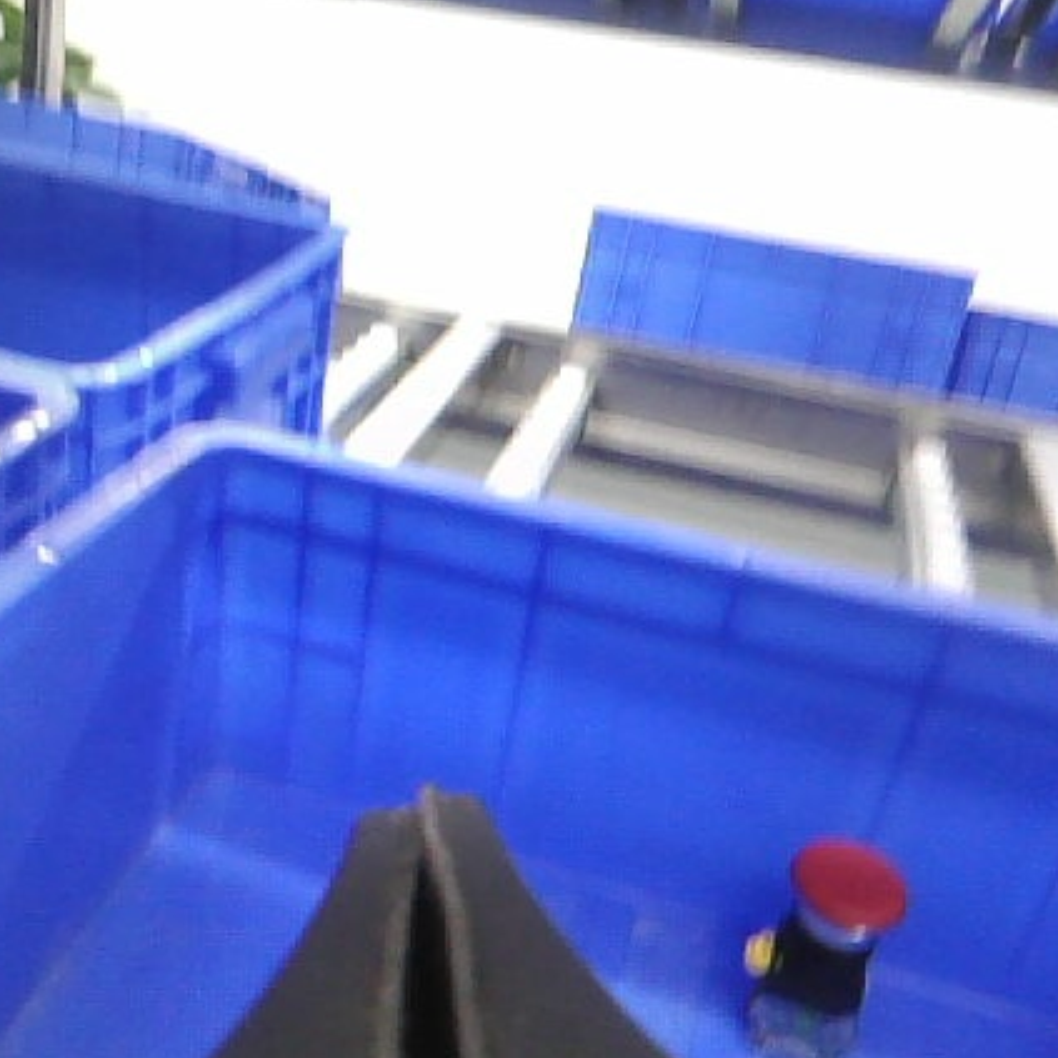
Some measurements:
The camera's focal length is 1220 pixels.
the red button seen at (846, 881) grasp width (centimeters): 3.5
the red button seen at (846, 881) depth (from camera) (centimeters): 39.8
